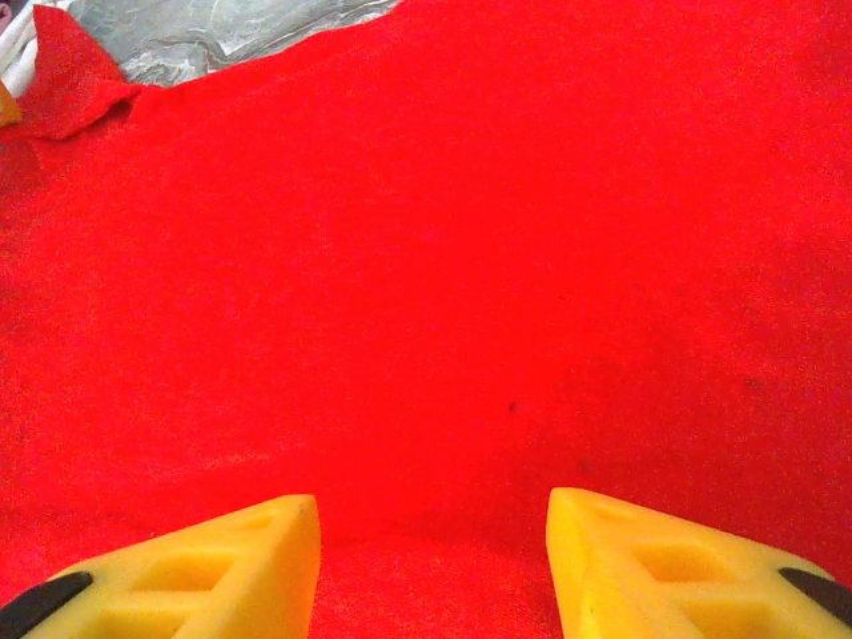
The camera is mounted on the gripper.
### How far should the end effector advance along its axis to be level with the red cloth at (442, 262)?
~0.102 meters.

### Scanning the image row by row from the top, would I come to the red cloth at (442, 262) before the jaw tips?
Yes.

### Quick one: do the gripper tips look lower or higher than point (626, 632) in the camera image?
Higher.

